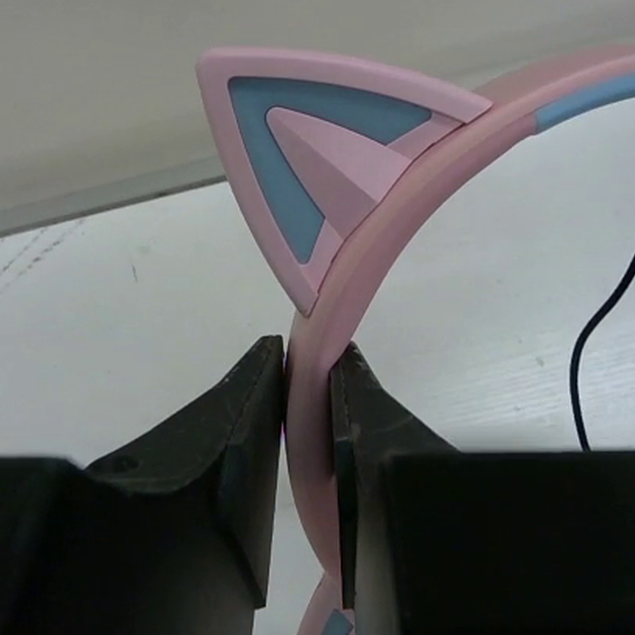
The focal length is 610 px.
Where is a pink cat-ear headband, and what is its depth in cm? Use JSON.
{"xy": [343, 151], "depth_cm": 11.2}
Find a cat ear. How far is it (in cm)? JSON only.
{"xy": [318, 133], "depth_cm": 11.0}
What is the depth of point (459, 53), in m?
0.493
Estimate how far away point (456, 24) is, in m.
0.460
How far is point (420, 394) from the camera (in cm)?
43.8
